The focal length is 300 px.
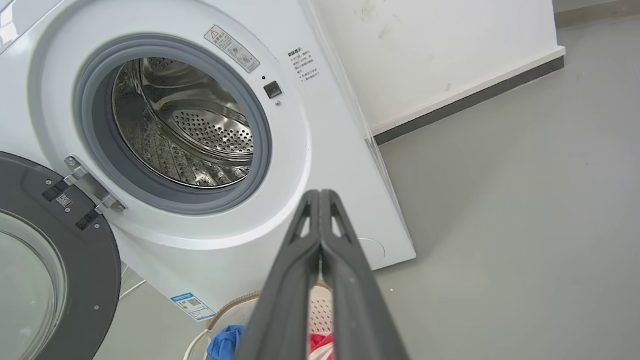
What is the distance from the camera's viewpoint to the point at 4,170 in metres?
0.46

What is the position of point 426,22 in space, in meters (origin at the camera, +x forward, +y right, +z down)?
(0.942, 0.332, -0.497)

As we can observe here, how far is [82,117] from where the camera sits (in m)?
0.51

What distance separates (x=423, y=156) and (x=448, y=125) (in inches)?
6.96

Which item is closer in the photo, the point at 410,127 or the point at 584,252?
the point at 584,252

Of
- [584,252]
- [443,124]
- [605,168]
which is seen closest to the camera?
[584,252]

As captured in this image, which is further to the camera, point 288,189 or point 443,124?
point 443,124

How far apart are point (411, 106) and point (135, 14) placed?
35.56 inches

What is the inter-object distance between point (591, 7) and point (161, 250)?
1690 millimetres

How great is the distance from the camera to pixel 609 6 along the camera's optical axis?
1.08 m

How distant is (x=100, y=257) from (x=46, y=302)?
107mm

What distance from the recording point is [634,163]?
623 millimetres

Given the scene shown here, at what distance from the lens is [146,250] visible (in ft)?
2.15

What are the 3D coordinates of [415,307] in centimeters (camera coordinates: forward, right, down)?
(61.3, 19.4, 26.2)

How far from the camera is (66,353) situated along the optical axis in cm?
50.8

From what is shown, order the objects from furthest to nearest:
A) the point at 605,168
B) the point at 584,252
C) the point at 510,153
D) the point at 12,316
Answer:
the point at 510,153 > the point at 605,168 > the point at 584,252 > the point at 12,316

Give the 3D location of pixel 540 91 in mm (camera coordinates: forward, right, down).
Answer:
(965, 712, -287)

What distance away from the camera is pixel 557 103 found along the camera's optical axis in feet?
2.91

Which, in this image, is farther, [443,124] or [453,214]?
[443,124]

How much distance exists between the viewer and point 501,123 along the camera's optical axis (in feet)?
3.07

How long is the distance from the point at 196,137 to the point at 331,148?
60.3 cm

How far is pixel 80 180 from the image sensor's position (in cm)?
55.8

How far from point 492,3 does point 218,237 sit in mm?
1032
